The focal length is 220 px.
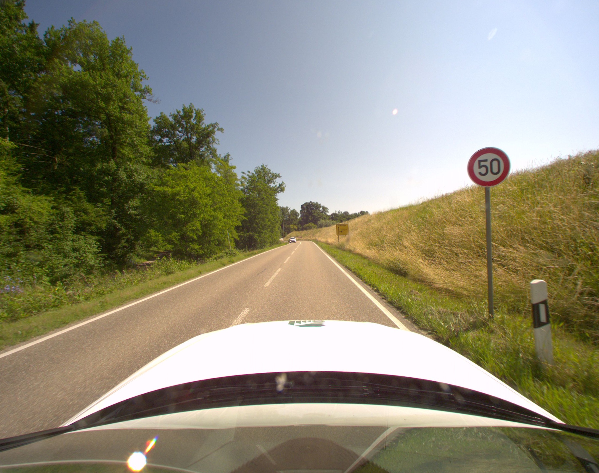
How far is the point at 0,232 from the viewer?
12.3 metres

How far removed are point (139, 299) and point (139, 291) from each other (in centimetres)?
40

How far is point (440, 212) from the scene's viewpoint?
12308 millimetres

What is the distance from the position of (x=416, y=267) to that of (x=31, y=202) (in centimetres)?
2253

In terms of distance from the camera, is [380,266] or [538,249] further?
[380,266]

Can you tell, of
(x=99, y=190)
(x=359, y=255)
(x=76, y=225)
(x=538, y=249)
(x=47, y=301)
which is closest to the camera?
(x=538, y=249)

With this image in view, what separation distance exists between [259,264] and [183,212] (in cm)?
982

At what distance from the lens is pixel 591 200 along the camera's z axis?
5.15 meters

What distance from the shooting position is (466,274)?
6733 mm

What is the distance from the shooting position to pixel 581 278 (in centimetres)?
406

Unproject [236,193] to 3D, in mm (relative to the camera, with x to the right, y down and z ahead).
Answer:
(-7702, -4747, 25645)

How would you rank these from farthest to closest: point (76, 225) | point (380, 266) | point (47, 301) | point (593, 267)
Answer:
point (76, 225) → point (380, 266) → point (47, 301) → point (593, 267)

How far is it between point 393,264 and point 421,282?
2.59 m

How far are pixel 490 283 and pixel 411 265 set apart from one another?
11.3 ft

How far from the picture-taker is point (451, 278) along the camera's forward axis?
6.08 meters

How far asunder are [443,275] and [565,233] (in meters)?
2.61

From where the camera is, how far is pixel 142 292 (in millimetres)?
6040

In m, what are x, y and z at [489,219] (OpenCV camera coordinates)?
(6.66, -0.54, 8.04)

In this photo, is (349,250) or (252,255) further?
(349,250)

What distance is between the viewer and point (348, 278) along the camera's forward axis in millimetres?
7811

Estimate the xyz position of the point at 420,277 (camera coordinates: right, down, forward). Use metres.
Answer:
(3.67, 1.31, 7.06)

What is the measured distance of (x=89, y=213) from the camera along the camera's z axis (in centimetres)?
1867
